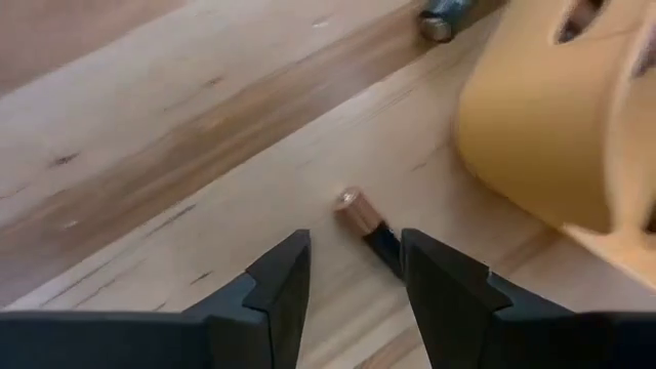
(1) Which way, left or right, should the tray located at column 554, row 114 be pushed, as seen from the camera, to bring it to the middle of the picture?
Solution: left
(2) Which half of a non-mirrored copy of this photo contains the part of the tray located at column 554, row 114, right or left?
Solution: right
